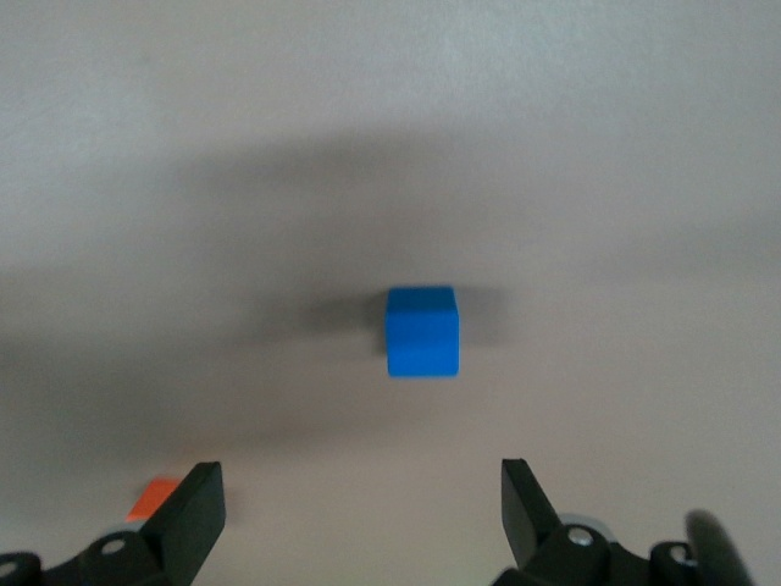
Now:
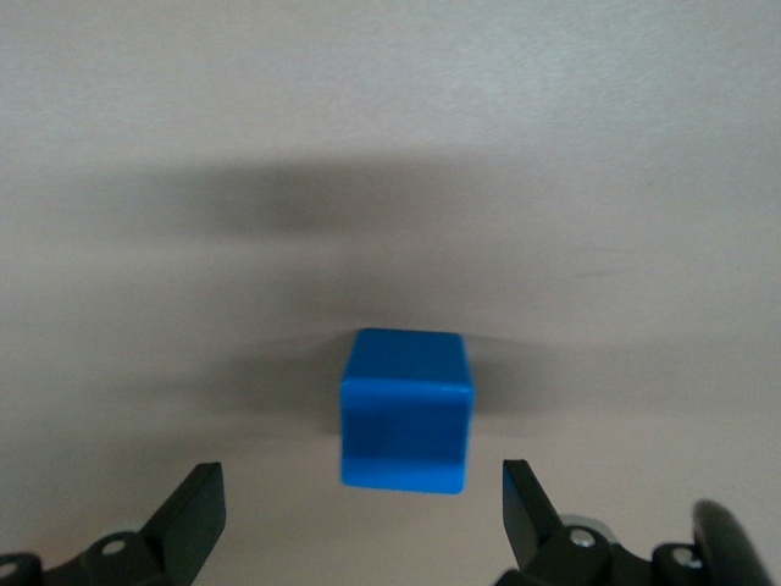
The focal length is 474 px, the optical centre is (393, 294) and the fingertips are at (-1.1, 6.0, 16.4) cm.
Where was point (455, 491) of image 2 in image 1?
[452, 367]
